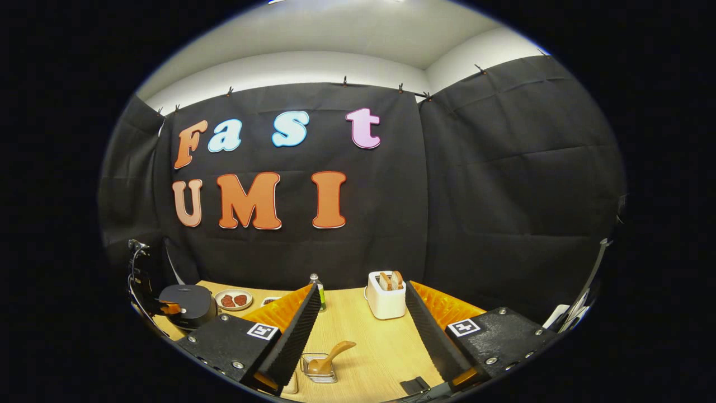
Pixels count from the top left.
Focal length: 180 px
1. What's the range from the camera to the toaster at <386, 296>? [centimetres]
Its depth is about 50.6 cm.
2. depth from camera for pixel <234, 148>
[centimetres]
71.8 cm from the camera.
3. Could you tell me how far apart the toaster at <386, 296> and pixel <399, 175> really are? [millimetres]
Roughly 654 mm.
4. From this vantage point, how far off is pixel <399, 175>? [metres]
Somewhere near 0.894 m.
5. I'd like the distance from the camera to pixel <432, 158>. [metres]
The depth is 0.937 m.
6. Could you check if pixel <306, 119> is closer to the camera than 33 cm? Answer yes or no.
No
